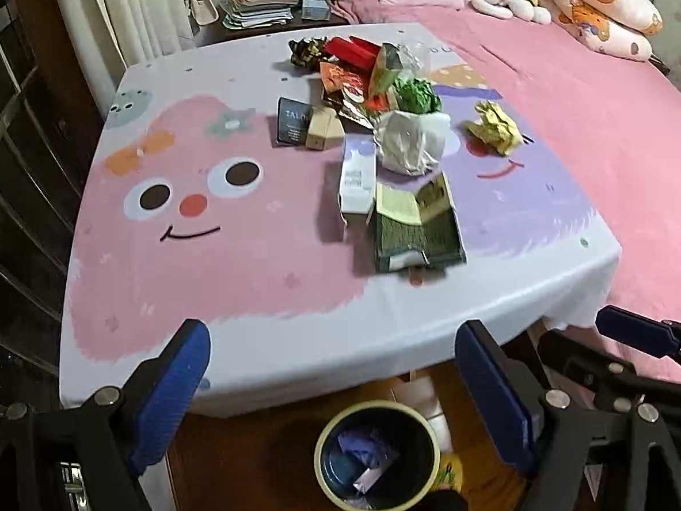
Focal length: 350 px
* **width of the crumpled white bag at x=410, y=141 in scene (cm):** 7.8
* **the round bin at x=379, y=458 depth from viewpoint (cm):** 71.7
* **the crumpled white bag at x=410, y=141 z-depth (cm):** 36.9
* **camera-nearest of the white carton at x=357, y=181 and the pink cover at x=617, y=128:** white carton
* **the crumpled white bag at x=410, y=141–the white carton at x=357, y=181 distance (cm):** 7.7
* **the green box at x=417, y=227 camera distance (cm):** 34.3
